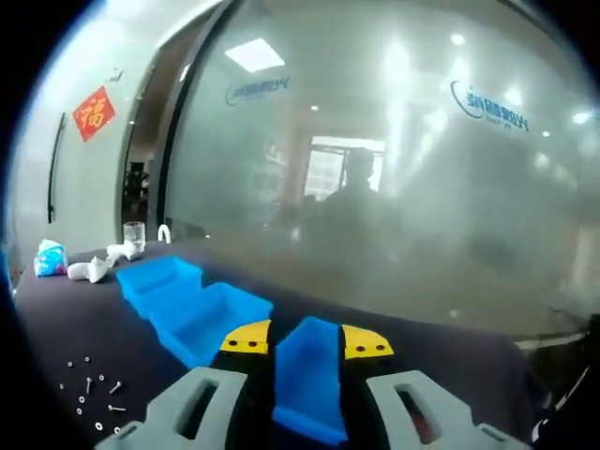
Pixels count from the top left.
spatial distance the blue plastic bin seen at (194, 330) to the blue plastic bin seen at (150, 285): 16.8 centimeters
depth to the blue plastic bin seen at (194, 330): 24.3 centimeters
